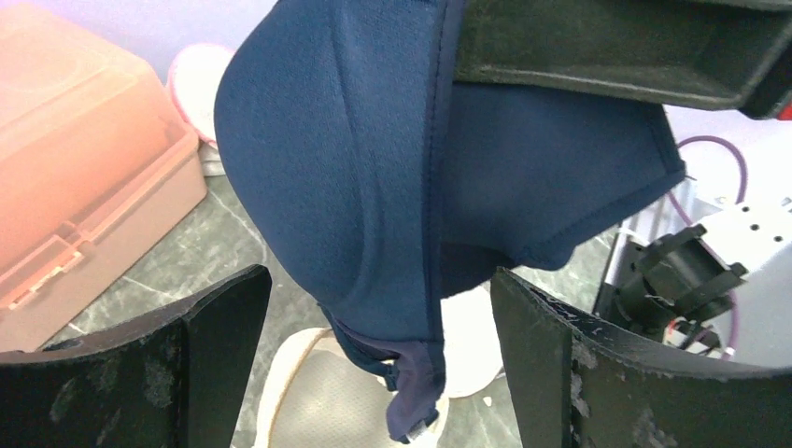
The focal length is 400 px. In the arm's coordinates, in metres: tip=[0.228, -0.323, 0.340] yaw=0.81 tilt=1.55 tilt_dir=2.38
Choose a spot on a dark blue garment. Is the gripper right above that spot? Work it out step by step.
Dark blue garment: at (417, 179)
Going straight down, the gripper lands at: (378, 273)
Error right in the image ≈ 0.008 m
Error up in the image ≈ -0.008 m (measured in the arm's xy plane; from this camera angle, the point appears above the landing spot)
Image right, in the arm's axes = (cos(yaw), sin(yaw)) = (cos(0.81), sin(0.81)) = (0.689, 0.724)
Image up, in the arm's axes = (-sin(yaw), cos(yaw)) = (-0.724, 0.689)
Move = error right × image right + error up × image up = 0.008 × (0.689, 0.724) + (-0.008) × (-0.724, 0.689) = (0.011, 0.000) m
New position = tip + move = (0.228, -0.323) + (0.011, 0.000) = (0.239, -0.323) m
Length of the move = √(0.011² + 0.000²) = 0.011 m
Lined up (within 0.02 m)? 0.011 < 0.02, so yes
